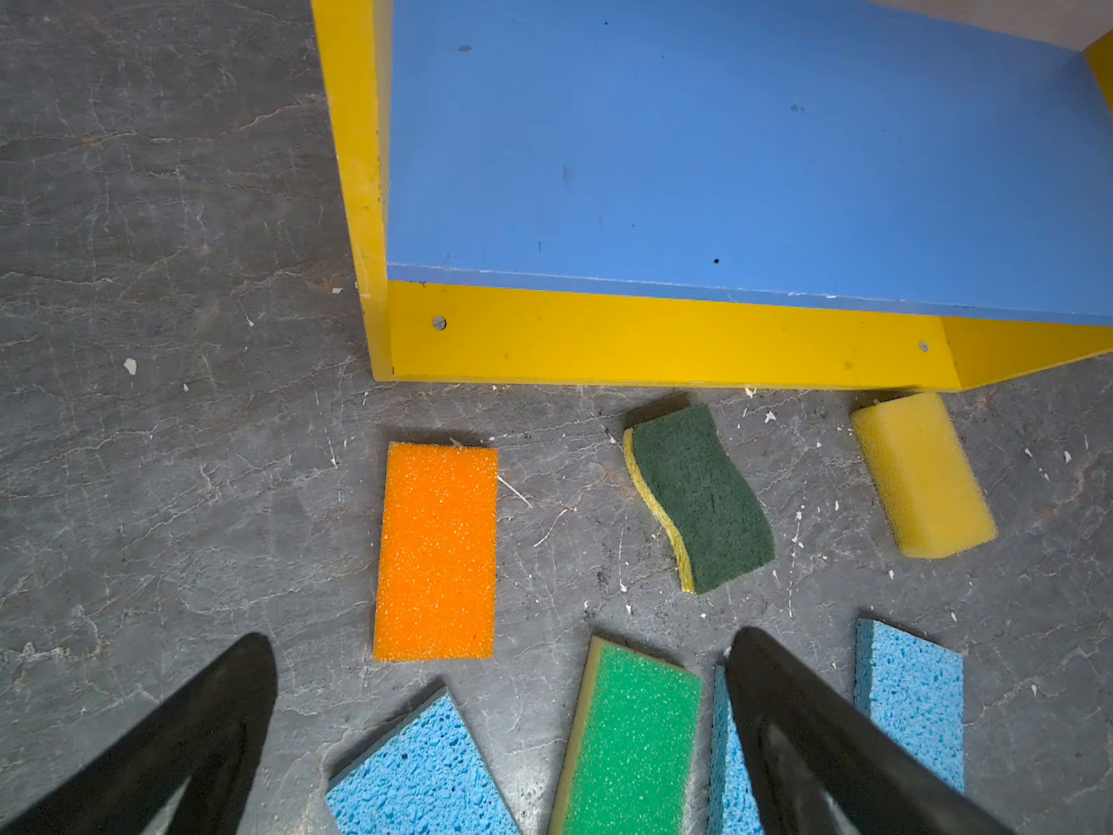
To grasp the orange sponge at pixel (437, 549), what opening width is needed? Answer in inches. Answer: Around 2.7 inches across.
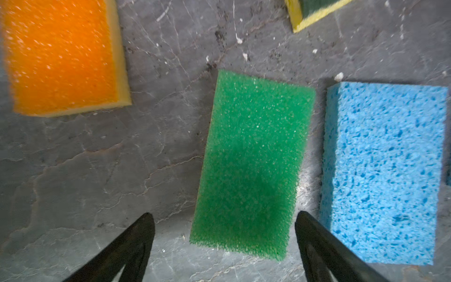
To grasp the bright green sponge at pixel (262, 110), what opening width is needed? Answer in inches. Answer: Around 2.5 inches across.
